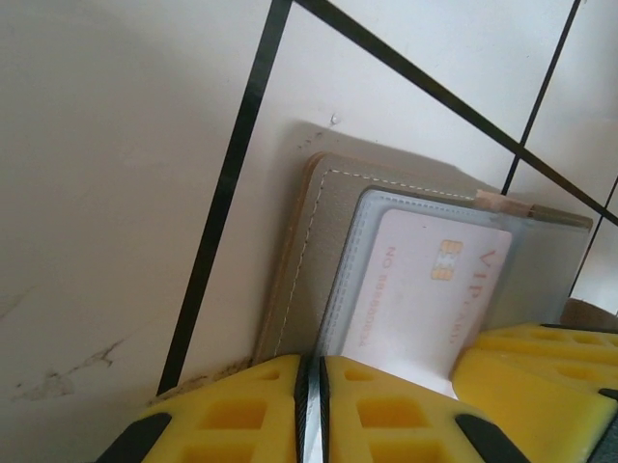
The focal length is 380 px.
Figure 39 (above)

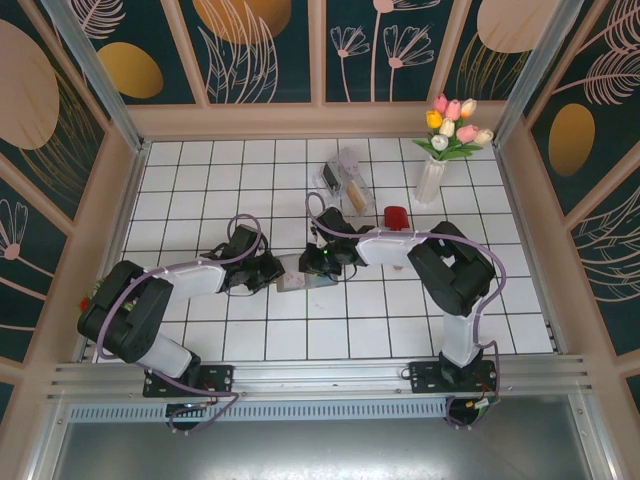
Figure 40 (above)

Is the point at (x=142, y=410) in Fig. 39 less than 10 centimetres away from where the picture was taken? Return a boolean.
True
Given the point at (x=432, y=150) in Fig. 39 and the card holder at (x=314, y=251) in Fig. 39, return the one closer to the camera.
The card holder at (x=314, y=251) in Fig. 39
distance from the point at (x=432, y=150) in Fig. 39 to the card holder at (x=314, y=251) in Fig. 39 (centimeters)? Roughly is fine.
5 centimetres
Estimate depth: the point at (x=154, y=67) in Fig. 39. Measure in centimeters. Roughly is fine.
6 centimetres
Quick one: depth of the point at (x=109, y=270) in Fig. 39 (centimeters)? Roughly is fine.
7 centimetres
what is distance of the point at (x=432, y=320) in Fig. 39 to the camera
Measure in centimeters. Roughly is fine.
11 centimetres
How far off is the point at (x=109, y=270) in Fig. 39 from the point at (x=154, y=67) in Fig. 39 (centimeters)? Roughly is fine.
4 centimetres
